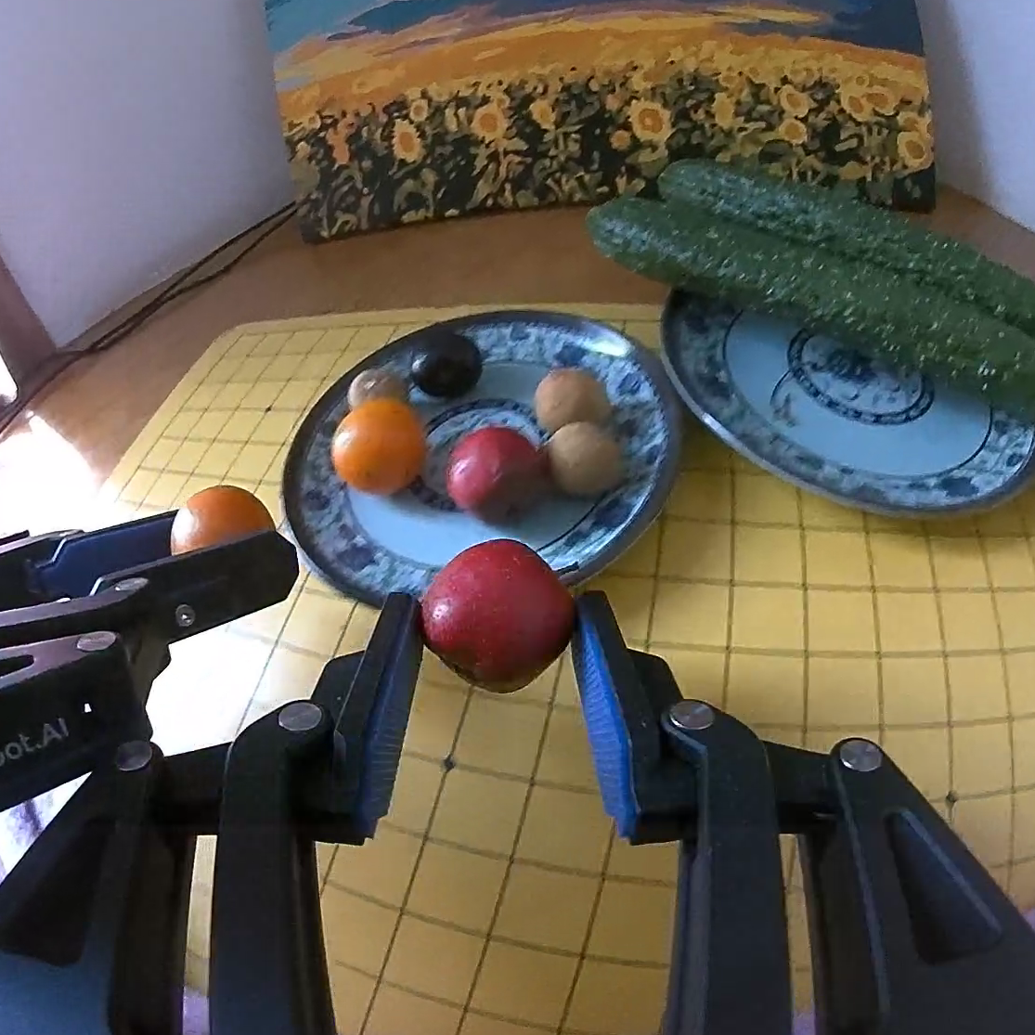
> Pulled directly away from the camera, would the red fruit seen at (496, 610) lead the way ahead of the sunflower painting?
no
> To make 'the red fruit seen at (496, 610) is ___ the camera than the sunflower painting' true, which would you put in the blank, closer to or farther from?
closer to
